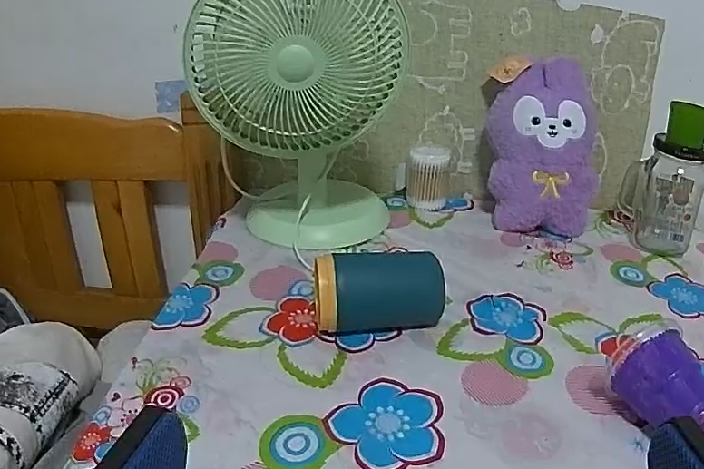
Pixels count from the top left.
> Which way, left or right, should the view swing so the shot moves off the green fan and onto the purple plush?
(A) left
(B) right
B
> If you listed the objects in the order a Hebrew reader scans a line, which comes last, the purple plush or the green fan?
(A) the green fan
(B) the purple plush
A
